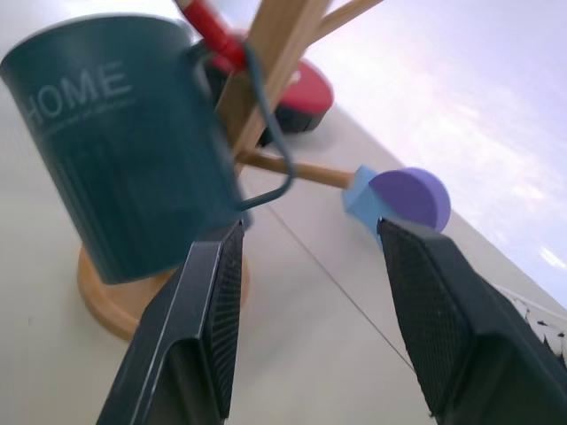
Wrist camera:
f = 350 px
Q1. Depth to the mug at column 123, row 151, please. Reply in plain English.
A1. Close to 0.136 m.

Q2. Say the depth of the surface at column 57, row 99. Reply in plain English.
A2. That's 0.130 m.

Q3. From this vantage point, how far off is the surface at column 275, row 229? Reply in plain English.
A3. Close to 0.378 m.

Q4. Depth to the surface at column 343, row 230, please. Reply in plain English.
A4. 0.437 m.

